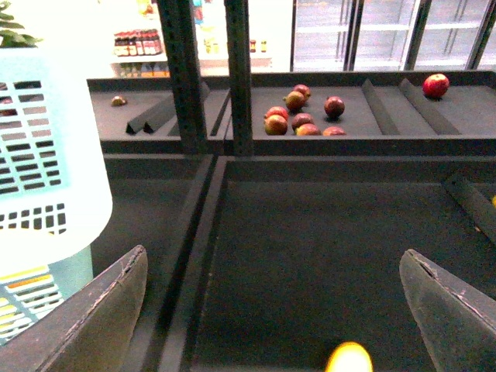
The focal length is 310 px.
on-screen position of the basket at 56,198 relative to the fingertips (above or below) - Above.
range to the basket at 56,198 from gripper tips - 39.5cm.
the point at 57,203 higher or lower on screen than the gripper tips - Higher.
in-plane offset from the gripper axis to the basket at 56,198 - 25.9cm to the left; 14.0cm down.
